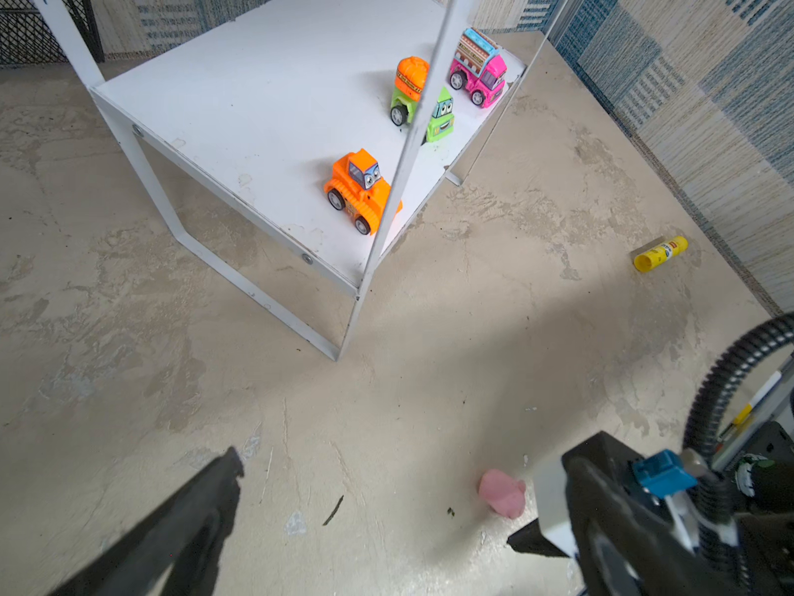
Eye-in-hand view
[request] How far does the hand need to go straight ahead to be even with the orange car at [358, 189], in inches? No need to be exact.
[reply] about 5 inches
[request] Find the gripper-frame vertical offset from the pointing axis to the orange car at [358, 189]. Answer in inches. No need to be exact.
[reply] up 2 inches
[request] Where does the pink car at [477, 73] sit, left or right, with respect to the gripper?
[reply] right
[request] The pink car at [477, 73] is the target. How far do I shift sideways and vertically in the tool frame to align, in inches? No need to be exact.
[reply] right 3 inches and up 4 inches
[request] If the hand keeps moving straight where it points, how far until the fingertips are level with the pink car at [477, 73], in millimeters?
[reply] about 251 millimeters
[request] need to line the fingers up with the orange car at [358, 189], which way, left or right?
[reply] left
